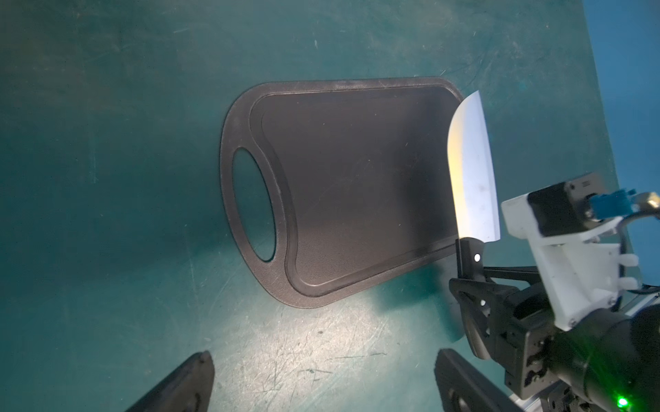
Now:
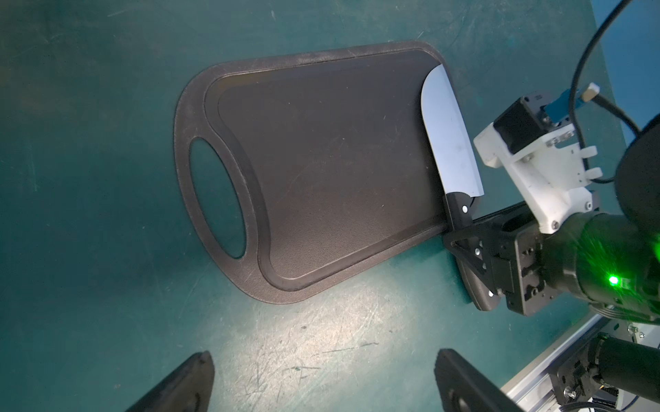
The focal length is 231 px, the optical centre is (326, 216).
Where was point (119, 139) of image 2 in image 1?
[173, 142]
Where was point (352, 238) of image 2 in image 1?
[369, 252]
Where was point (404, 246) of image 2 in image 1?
[415, 264]
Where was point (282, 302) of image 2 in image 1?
[303, 307]
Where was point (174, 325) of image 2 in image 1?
[204, 319]
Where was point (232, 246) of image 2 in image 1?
[262, 250]
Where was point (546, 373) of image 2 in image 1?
[537, 397]
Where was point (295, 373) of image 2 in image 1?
[309, 375]
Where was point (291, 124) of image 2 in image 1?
[324, 142]
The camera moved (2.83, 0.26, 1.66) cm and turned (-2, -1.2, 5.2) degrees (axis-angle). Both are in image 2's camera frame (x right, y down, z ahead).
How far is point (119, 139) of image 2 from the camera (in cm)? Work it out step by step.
In image 1: (173, 142)
Lens distortion: small
Without the rotation = (173, 142) rotated by (2, 1.2, -5.2) degrees = (172, 148)
Disparity in x = 172 − 119 = 53 px
Pixels from centre = 172 − 326 = -154 px
Depth = (focal length × move right − pixels from centre × move ahead) ÷ disparity = (231 × 2.83 − (-154) × 1.66) ÷ 53 = (653.73 − (-255.64)) ÷ 53 = 909.37 ÷ 53 = 17.2 cm
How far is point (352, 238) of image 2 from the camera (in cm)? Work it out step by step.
In image 1: (369, 252)
Lens distortion: small
Without the rotation = (369, 252) rotated by (2, 1.2, -5.2) degrees = (377, 240)
Disparity in x = 377 − 352 = 25 px
Pixels from centre = 377 − 326 = 51 px
Depth = (focal length × move right − pixels from centre × move ahead) ÷ disparity = (231 × 2.83 − 51 × 1.66) ÷ 25 = (653.73 − 84.66) ÷ 25 = 569.07 ÷ 25 = 22.8 cm
